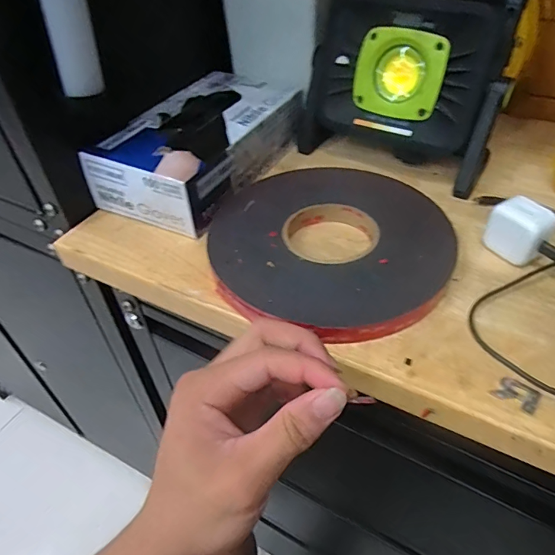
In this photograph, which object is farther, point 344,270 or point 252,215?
point 252,215

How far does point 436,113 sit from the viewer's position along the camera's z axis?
0.419 metres

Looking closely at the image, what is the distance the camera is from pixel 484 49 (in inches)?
14.86

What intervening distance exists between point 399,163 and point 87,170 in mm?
322

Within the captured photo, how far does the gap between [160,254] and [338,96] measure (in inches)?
9.86

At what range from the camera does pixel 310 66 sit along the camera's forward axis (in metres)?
0.486

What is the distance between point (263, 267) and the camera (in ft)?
1.157

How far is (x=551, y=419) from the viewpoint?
0.871ft

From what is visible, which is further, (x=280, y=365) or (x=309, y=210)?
(x=309, y=210)

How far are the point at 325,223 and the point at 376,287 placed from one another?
9.8 cm

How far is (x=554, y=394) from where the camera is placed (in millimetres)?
277

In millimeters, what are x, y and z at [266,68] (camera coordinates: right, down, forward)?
(-12, -237, 502)

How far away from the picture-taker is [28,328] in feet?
2.847

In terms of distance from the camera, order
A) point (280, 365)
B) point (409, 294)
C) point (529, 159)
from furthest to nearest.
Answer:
point (529, 159)
point (409, 294)
point (280, 365)

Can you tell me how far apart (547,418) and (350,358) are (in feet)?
0.420

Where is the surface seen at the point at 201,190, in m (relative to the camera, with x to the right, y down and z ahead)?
(-0.067, -0.077, 0.392)

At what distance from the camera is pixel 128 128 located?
1.458 ft

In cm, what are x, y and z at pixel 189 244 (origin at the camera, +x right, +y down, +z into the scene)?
(-7.9, -3.0, 40.0)

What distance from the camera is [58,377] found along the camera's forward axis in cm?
93.3

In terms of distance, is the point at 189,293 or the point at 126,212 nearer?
the point at 189,293

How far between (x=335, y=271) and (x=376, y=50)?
237mm

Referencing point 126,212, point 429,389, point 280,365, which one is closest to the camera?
point 280,365

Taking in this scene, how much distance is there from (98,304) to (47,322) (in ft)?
1.423
